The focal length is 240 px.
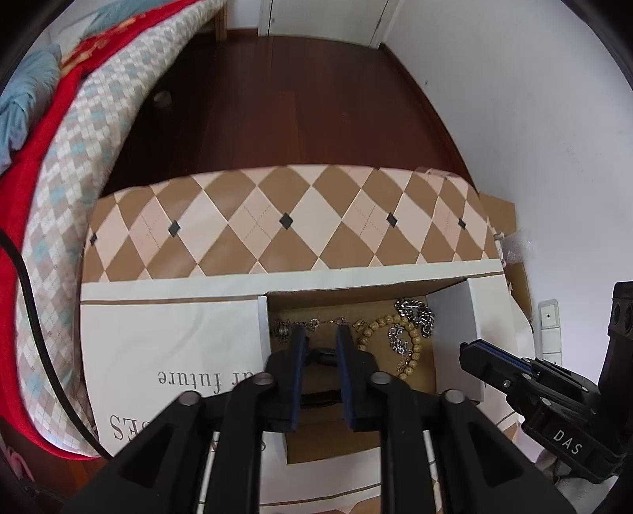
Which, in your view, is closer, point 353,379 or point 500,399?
point 353,379

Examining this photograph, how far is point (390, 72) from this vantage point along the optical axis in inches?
46.85

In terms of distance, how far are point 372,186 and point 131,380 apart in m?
0.35

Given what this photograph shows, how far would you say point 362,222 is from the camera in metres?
0.26

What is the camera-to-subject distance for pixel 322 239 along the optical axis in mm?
248

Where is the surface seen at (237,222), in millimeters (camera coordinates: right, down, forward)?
(-82, -47, 236)

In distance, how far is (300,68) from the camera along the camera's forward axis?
1016mm

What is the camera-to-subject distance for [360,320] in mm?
229

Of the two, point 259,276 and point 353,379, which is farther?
point 259,276

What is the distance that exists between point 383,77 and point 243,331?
1.64 metres

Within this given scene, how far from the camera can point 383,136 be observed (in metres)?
0.94

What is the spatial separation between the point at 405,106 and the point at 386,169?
1.16 metres

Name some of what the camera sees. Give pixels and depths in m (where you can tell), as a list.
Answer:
- checked tablecloth (285, 222): 0.245 m
- wooden bead bracelet (415, 348)
- white wall (534, 119)
- open cardboard box (455, 312): 0.205 m

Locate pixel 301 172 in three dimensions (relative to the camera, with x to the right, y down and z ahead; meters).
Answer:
(-0.020, -0.110, 0.265)

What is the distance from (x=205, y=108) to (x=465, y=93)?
119.6cm

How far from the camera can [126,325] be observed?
184 millimetres

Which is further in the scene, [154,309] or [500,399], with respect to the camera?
[500,399]

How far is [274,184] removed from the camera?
0.836ft
